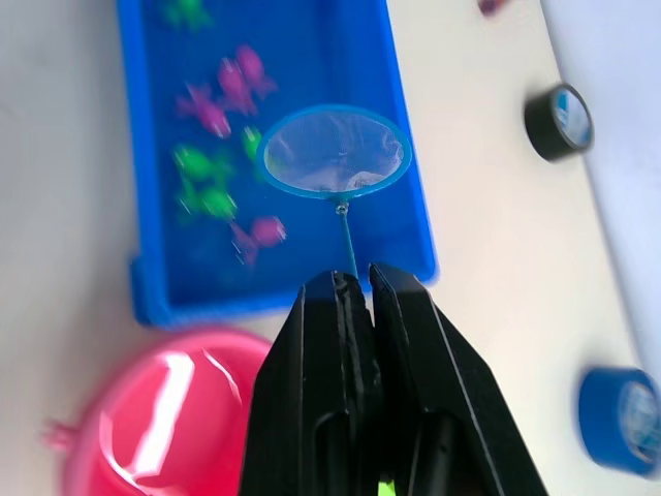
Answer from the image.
What's the camera depth reading for the point at (560, 56)? Answer: Its depth is about 572 mm.
Please give distance of the point at (162, 450) from the point at (325, 131). Answer: Best guess: 194 mm.
Can you tell if the point at (633, 150) is more than 300 mm away from the camera? Answer yes or no. Answer: yes
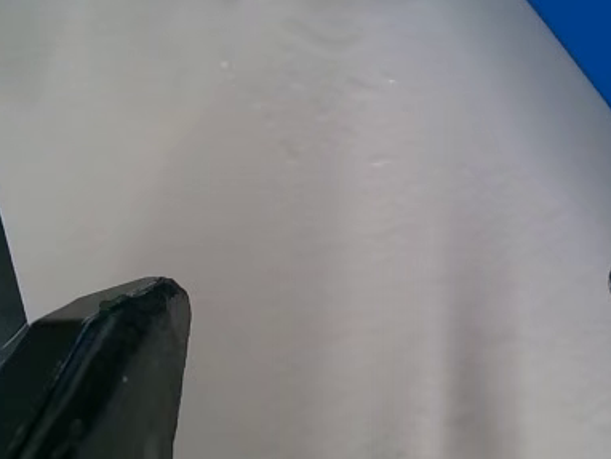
What's the camera depth reading for the point at (285, 320)? Answer: Its depth is about 172 mm.
Please give distance of the point at (285, 320) from the point at (248, 69). Answer: Best guess: 90 mm.
Can you tell if the point at (378, 426) is more than 100 mm away from the camera? Answer yes or no. Answer: yes
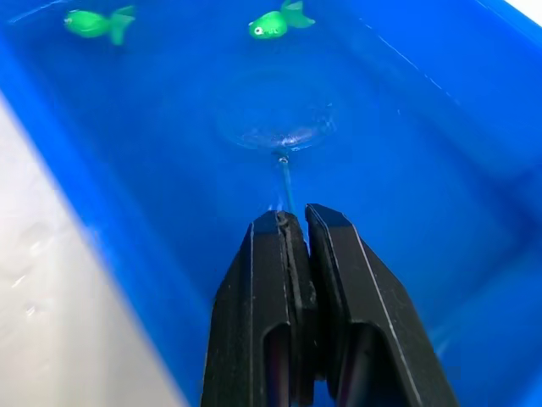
What's the camera depth reading for the point at (384, 49)? Answer: Its depth is about 187 mm.
Please give distance of the point at (384, 49) from the point at (343, 57). Answer: Best guess: 25 mm.
Can you tell if the point at (35, 234) is more than 70 mm away from the camera? Answer yes or no. Answer: yes
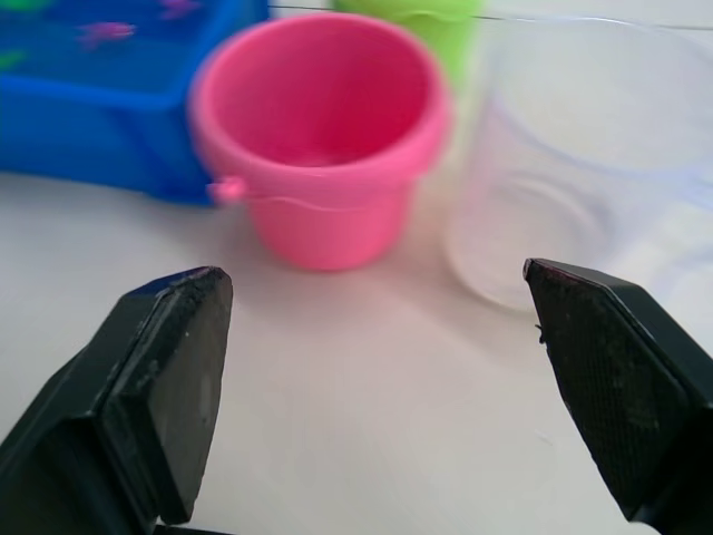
What's the camera depth reading for the point at (588, 313)? Answer: Its depth is about 73 mm.
Please give distance of the point at (179, 89) from the point at (447, 313). Answer: Best guess: 167 mm.
Can you tell if the point at (645, 460) is more than 40 mm away from the camera? Answer yes or no. Answer: yes
